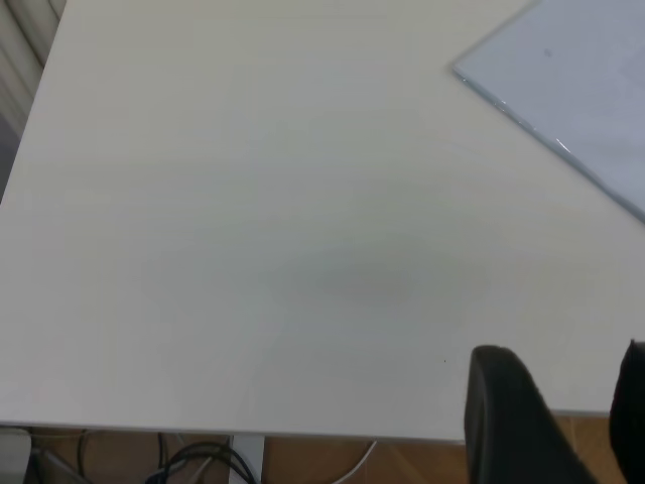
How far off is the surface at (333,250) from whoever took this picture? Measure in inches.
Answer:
Its depth is about 20.1 in.
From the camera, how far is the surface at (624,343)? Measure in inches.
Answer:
I'd say 18.6 in.
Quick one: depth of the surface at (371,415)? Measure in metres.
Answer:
Approximately 0.456 m.
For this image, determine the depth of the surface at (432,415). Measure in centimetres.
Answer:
It's 45.5 cm away.
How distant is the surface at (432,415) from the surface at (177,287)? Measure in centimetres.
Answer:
Roughly 22.3 cm.
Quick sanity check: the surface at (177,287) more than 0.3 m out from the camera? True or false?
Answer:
True
